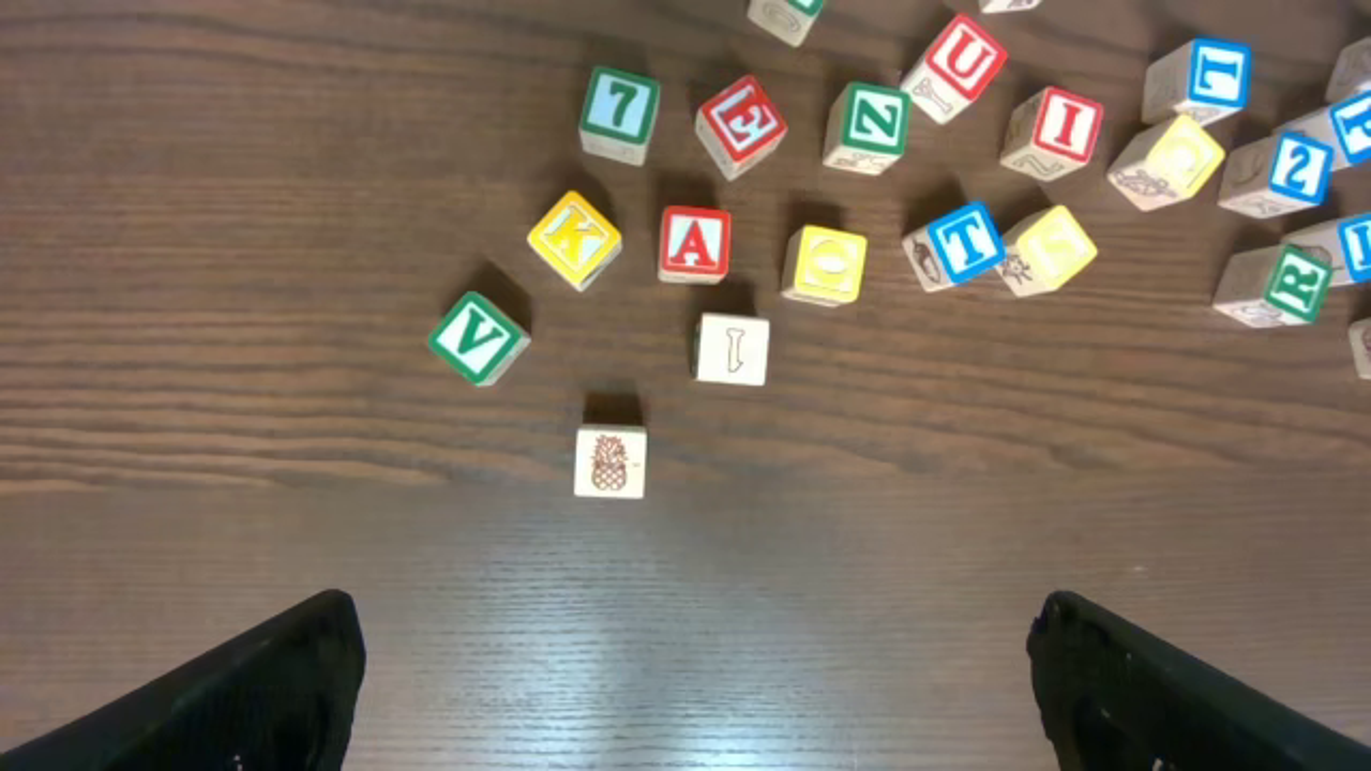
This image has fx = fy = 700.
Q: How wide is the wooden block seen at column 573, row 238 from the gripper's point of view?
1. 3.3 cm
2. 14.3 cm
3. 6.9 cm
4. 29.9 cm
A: 1
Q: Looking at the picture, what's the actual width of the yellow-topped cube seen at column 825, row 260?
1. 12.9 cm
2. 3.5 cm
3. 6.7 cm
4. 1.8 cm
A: 2
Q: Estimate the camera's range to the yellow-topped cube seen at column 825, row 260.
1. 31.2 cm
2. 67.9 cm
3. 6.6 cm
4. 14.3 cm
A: 1
